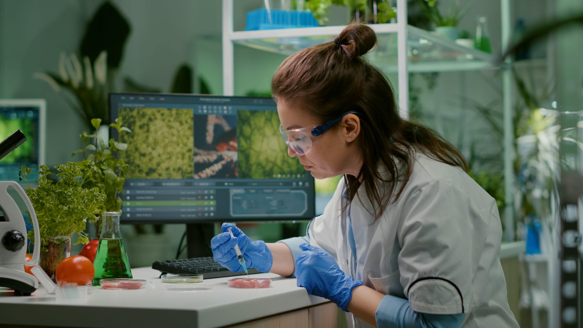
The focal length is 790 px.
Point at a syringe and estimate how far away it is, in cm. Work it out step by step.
Location: (239, 254)
Edges: (229, 227), (248, 276)
Span in pixels = sqrt((248 - 229)^2 + (276 - 227)^2) = 53 px
True span: about 11.9 cm
Distance = focal length * true span / span in pixels = 790 * 11.9 / 53 = 177.4 cm
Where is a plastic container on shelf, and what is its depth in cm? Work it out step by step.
Location: (278, 20)
Edges: (246, 20), (317, 20)
Span in pixels = 317 - 246 = 71 px
True span: about 21.9 cm
Distance = focal length * true span / span in pixels = 790 * 21.9 / 71 = 243.7 cm
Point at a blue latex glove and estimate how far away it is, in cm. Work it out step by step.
Location: (323, 276)
Edges: (300, 254), (350, 300)
Span in pixels = sqrt((350 - 300)^2 + (300 - 254)^2) = 68 px
True span: about 14.5 cm
Distance = focal length * true span / span in pixels = 790 * 14.5 / 68 = 168.5 cm
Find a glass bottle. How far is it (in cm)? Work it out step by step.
Location: (111, 251)
Edges: (111, 212), (111, 278)
Span in pixels = 278 - 212 = 66 px
True span: about 14.5 cm
Distance = focal length * true span / span in pixels = 790 * 14.5 / 66 = 173.6 cm
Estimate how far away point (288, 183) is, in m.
2.18
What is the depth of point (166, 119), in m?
2.11
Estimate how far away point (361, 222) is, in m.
1.71
